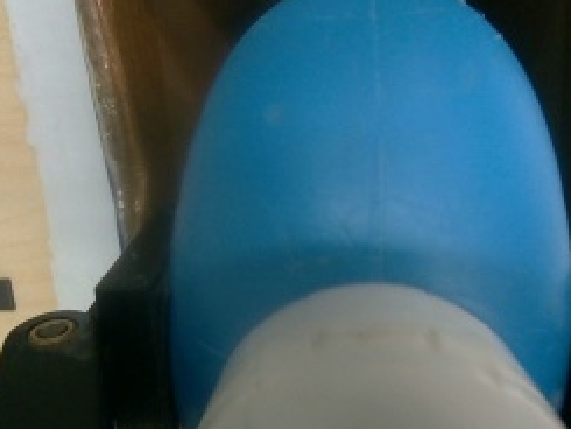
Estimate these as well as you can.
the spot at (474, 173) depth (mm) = 69
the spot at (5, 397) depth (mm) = 57
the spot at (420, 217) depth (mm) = 67
